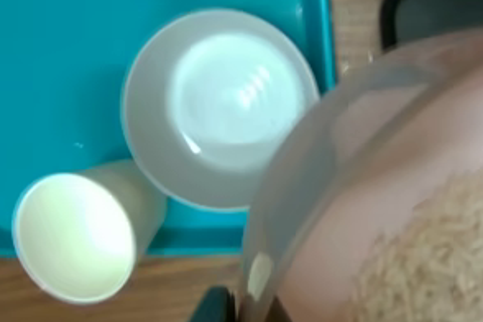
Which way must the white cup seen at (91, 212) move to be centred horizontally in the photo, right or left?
right
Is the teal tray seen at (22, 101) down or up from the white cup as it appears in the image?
up
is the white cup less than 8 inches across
yes
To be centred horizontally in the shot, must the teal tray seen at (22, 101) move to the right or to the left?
right
